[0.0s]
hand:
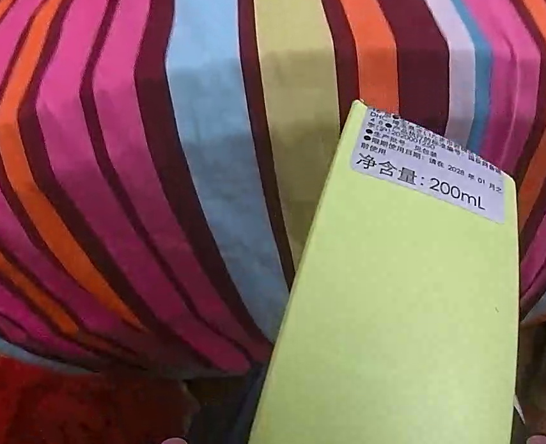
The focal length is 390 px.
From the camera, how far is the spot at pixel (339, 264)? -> ~7.4 cm.
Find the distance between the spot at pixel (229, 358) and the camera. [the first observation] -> ~34.4 cm.
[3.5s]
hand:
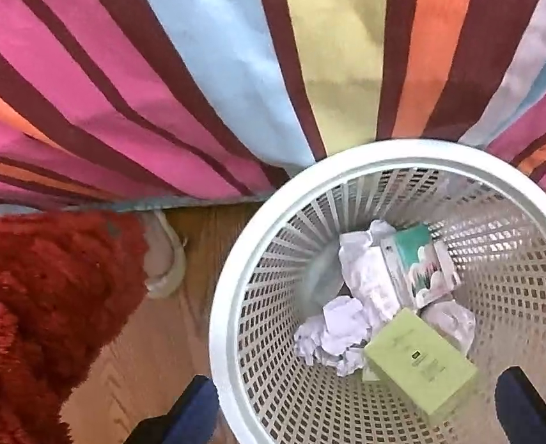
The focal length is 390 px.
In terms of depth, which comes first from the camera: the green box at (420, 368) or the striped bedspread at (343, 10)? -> The striped bedspread.
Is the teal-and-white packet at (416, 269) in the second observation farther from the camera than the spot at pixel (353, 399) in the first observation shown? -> Yes.
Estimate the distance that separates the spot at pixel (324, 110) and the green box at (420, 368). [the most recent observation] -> ~22.4 cm.
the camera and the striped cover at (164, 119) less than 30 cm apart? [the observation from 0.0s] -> Yes.
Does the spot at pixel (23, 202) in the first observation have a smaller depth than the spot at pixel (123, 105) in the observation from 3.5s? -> No.
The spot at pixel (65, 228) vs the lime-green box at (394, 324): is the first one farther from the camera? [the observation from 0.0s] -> Yes.
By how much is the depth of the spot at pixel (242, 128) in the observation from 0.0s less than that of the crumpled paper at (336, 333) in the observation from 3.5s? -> 16.2 cm.
